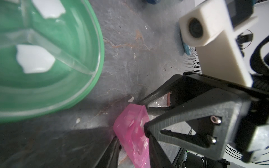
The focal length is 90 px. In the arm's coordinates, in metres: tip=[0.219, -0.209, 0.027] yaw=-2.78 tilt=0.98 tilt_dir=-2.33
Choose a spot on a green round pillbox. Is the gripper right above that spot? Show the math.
Green round pillbox: at (43, 58)
Where the gripper would land: (133, 138)
Offset right in the picture ≈ -0.060 m
Offset up in the picture ≈ 0.069 m
Picture right, in the arm's axes = (cos(yaw), sin(yaw)) = (cos(-2.78), sin(-2.78)) = (-0.935, -0.354)
Picture up, in the arm's axes = (-sin(yaw), cos(yaw)) = (0.354, -0.935)
Move = offset right × picture right + offset up × picture up = -0.060 × (-0.935, -0.354) + 0.069 × (0.354, -0.935) = (0.081, -0.043) m
Target = tip + move = (0.219, -0.209) + (0.081, -0.043) = (0.300, -0.252) m
Length of the move = √(0.081² + (-0.043)²) = 0.092 m
Lined up (within 0.02 m)? 0.092 ≥ 0.02, so no
